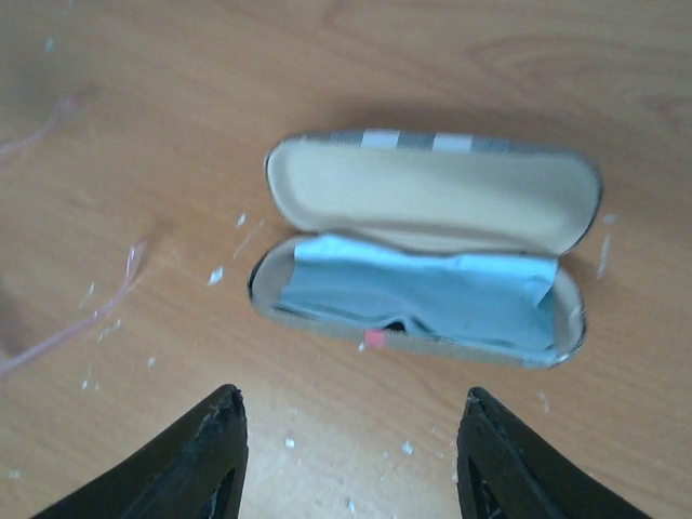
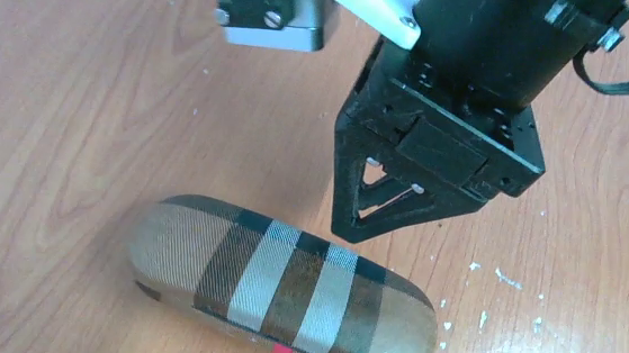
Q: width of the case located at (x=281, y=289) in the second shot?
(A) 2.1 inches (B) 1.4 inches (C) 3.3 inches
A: A
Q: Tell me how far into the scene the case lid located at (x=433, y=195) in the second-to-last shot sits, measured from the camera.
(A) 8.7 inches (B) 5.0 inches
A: A
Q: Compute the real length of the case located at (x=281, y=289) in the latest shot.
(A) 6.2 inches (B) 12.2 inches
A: A
